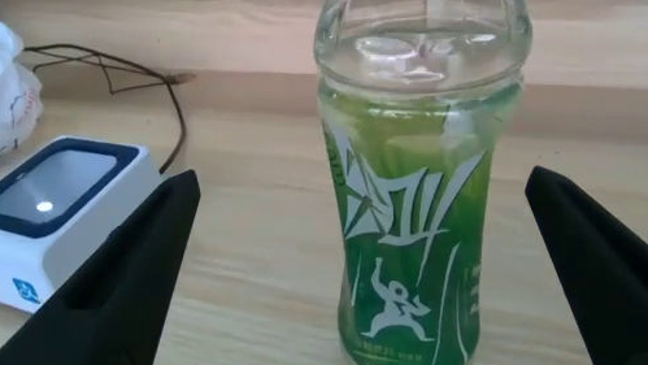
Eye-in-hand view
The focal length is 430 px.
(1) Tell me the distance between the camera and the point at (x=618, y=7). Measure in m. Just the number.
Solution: 0.432
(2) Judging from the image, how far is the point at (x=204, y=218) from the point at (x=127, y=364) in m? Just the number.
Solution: 0.277
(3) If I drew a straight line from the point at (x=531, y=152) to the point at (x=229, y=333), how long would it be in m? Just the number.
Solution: 0.304
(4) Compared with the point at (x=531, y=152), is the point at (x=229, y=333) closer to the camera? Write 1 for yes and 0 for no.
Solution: 1
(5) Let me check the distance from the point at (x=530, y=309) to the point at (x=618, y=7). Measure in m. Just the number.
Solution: 0.368
